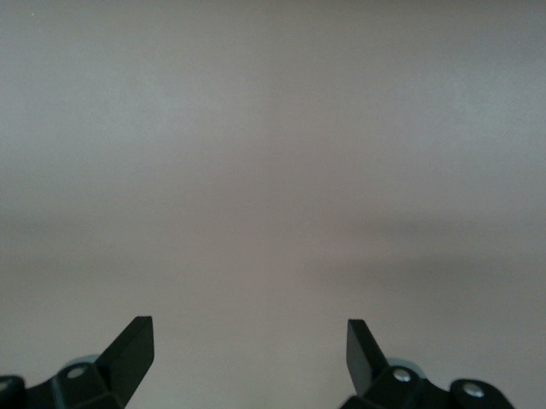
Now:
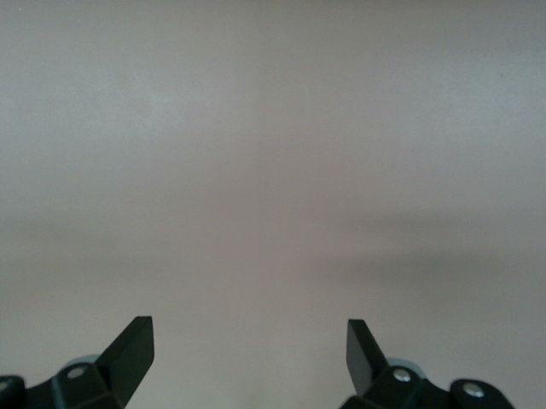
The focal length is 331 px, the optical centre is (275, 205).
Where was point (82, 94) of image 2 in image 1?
[92, 98]
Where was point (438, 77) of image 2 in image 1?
[450, 84]
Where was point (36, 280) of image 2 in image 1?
[43, 285]
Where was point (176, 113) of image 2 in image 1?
[186, 119]
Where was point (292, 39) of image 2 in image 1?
[304, 46]
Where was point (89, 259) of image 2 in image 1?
[96, 264]
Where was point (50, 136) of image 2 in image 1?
[60, 141]
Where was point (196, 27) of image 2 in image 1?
[208, 33]
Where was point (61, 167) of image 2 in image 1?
[71, 172]
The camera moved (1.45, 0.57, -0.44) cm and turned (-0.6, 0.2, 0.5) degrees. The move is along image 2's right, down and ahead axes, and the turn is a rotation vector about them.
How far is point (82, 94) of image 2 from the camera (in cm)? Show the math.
Match in image 1: (92, 98)
Lens distortion: small
Without the rotation = (92, 98) rotated by (0.6, -0.2, -0.5) degrees = (89, 96)
Parallax in x = 89 - 82 = 7 px, too small to triangulate
Depth ≈ 53.2 cm
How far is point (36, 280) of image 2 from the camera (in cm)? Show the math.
Match in image 1: (43, 285)
Lens distortion: small
Without the rotation = (43, 285) rotated by (0.6, -0.2, -0.5) degrees = (43, 284)
Parallax in x = 43 - 36 = 7 px, too small to triangulate
Depth ≈ 58.6 cm
